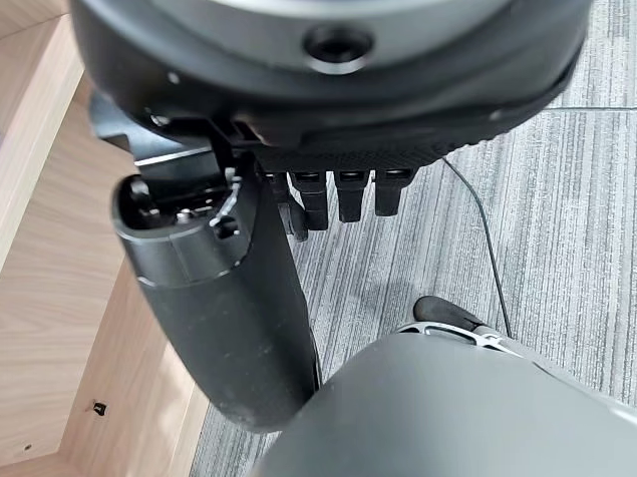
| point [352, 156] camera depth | 8 centimeters. |
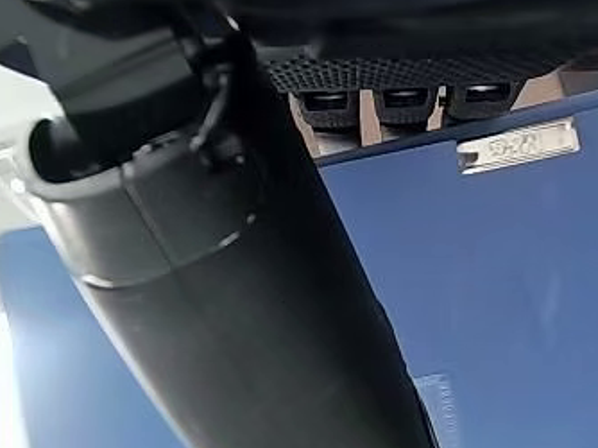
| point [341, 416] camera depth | 8 centimeters. |
